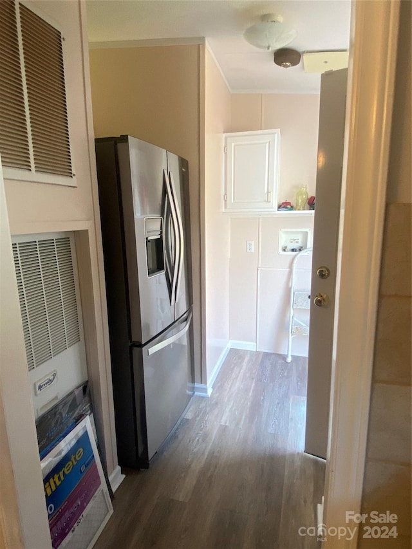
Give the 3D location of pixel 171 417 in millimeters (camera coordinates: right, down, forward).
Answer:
(-220, 913, 2146)

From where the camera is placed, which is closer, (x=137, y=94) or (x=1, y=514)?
(x=1, y=514)

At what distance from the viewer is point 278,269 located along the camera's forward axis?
3.22 meters

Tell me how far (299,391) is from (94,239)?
2046mm

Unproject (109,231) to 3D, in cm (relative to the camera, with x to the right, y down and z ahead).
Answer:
(-48, -21, 167)

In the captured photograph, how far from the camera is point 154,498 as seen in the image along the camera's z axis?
1.72 meters

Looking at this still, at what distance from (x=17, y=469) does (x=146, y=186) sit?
1312 millimetres

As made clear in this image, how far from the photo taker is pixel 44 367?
1335 millimetres

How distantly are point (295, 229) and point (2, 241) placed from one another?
2709 millimetres

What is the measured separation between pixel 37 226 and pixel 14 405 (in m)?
0.62

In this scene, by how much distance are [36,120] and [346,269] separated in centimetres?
113

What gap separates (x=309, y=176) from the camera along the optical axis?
3.05 m

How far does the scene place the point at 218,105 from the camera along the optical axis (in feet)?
8.68

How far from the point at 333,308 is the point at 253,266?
1.58 meters

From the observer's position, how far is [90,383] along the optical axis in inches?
63.4

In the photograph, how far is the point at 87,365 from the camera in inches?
63.0

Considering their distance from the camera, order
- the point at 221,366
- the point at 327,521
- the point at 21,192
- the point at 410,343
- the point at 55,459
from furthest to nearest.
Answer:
the point at 221,366 → the point at 55,459 → the point at 21,192 → the point at 327,521 → the point at 410,343

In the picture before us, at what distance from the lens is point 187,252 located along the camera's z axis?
239 centimetres

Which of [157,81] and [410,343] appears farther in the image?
[157,81]

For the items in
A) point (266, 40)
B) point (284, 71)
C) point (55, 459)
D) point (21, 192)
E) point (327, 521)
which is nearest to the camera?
point (327, 521)

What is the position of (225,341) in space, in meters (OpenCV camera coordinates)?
(0.19, 0.66, 3.31)

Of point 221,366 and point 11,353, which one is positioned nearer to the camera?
point 11,353

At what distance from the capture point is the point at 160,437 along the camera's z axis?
2002 mm
